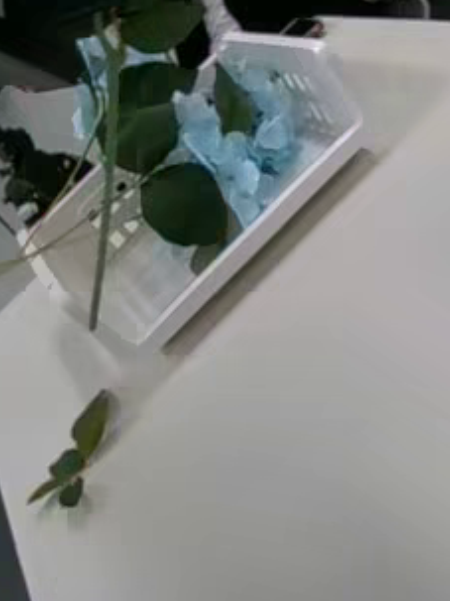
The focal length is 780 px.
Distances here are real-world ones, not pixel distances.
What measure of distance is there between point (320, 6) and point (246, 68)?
2.483 ft

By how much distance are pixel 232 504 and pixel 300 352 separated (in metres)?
0.143

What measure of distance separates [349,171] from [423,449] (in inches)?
14.96

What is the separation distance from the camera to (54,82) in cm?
45.3

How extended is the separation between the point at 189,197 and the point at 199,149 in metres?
0.051

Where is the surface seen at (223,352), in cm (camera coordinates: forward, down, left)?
(73.8, 4.8, 0.1)

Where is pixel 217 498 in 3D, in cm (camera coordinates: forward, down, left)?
(61.3, 15.5, 0.5)

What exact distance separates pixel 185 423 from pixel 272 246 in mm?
214

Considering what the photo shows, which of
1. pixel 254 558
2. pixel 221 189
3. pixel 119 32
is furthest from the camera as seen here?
pixel 221 189

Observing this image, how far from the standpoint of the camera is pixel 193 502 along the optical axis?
0.627 meters

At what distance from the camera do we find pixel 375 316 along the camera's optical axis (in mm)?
632

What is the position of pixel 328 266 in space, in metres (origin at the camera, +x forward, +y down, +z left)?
(0.721, -0.031, -0.097)

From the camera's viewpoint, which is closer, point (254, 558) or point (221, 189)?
point (254, 558)

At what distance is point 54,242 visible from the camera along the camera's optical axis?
0.912 meters

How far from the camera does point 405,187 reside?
726 mm

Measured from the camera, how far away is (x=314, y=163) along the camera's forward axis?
78.4 cm

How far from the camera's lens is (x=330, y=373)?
0.622 m

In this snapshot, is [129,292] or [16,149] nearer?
[129,292]

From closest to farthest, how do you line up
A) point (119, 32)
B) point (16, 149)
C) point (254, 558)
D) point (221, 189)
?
point (119, 32)
point (254, 558)
point (221, 189)
point (16, 149)

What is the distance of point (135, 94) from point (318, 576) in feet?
1.743

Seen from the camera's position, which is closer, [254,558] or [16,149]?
[254,558]

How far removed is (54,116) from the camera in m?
2.445

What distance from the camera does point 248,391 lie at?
674mm
